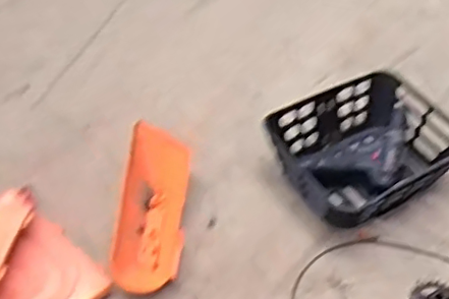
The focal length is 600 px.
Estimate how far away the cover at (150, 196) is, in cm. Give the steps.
Edge pixels: (168, 132), (137, 295)
Real span ≈ 28.4 cm
Apparent span = sqrt((168 - 137)^2 + (295 - 132)^2) = 166 px
Distance = focal length * real span / apparent span = 600 * 28.4 / 166 = 102.7 cm
